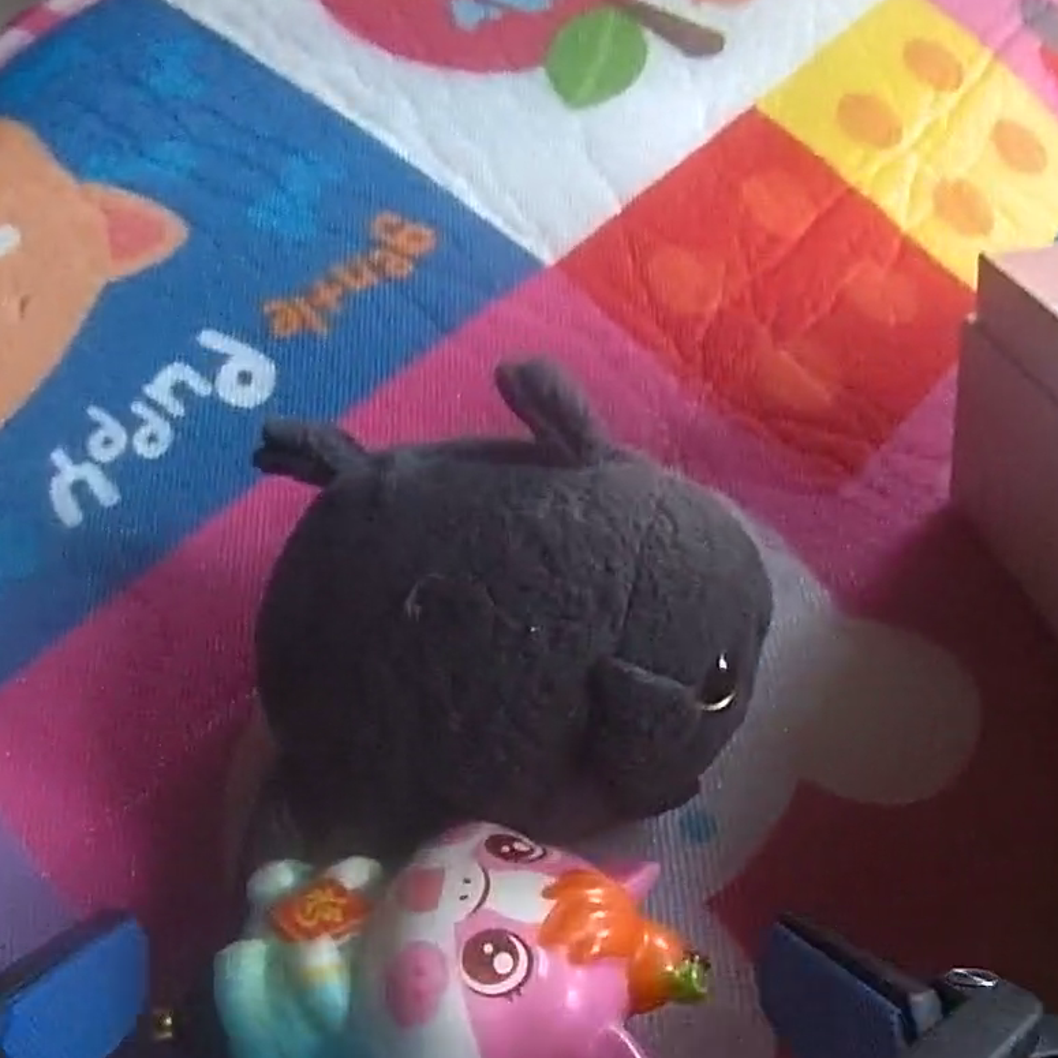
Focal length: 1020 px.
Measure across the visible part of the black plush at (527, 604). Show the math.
Real span ≈ 8.5 cm
Edges: (258, 625), (769, 586)
Apparent span = √((769 - 258)² + (625 - 586)²) = 512 px
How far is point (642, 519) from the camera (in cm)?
15.4
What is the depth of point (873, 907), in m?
0.164
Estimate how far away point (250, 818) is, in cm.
19.6
